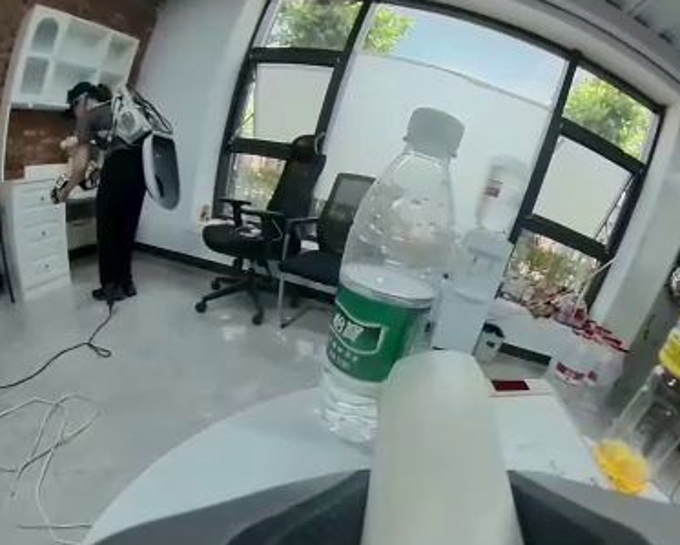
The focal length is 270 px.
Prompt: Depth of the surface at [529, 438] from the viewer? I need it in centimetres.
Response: Approx. 13.6cm.

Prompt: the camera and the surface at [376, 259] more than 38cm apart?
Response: No.

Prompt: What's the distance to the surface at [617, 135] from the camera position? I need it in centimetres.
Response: Approx. 152.5cm.

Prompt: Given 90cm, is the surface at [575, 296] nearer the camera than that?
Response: No.

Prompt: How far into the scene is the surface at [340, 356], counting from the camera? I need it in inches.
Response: Approx. 6.8in.

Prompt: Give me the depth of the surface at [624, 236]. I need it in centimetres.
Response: Approx. 153.4cm.

